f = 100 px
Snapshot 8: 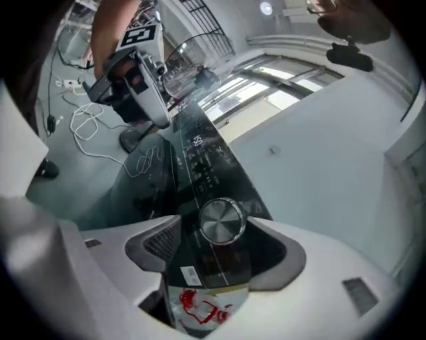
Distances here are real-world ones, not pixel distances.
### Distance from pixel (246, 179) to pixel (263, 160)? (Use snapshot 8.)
Around 88.7 cm, point to point.

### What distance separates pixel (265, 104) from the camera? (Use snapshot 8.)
161.7 cm from the camera.

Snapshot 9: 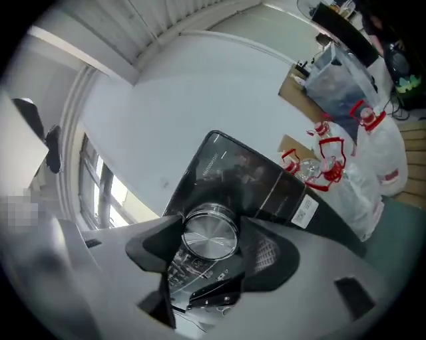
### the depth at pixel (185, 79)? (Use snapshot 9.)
The camera is 86.2 cm from pixel (185, 79).

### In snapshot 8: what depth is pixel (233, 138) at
It's about 162.4 cm away.

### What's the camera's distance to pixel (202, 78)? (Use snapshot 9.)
About 82.6 cm from the camera.

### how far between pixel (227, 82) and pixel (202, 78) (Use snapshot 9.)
Looks like 28.7 cm.

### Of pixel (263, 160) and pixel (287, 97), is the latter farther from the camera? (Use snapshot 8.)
Yes.

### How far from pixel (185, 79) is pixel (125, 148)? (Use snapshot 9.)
Close to 111.5 cm.

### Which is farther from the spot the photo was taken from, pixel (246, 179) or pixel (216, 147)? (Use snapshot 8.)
The more distant is pixel (216, 147).

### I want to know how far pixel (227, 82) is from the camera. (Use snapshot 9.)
Pixel (227, 82) sits about 78.1 cm away.

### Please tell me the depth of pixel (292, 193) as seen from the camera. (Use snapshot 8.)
Somewhere near 67.6 cm.

